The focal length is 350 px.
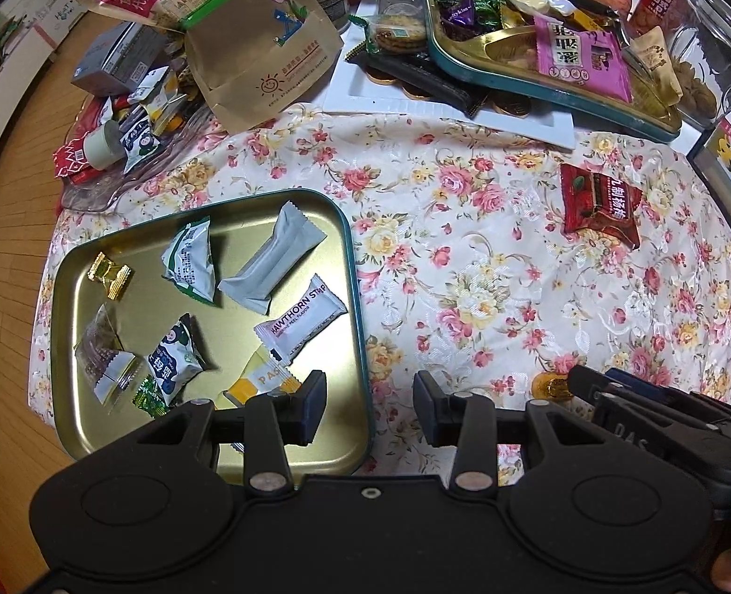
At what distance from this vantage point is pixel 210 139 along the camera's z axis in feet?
0.977

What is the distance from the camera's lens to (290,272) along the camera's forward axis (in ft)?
0.897

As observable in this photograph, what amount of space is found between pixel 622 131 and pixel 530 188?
0.152 meters

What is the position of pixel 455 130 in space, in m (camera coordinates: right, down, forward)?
(0.076, -0.141, 0.264)

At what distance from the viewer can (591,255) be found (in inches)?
10.12

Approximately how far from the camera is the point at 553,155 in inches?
10.68

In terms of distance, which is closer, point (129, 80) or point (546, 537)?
point (546, 537)

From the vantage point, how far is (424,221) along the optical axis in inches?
10.77

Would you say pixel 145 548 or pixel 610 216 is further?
pixel 610 216

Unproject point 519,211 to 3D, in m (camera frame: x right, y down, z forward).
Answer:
(0.128, -0.072, 0.266)

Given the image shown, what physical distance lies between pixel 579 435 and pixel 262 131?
31.1 centimetres

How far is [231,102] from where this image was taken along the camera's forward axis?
0.267m

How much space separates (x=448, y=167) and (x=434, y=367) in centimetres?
16.8

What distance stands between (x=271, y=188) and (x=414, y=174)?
0.412 ft

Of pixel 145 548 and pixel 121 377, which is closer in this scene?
pixel 145 548

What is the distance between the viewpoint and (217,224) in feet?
0.923

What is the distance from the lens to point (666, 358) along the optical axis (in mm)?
231

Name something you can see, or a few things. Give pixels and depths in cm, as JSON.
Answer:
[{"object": "part-filled gold tray", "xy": [236, 335], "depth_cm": 26.7}]
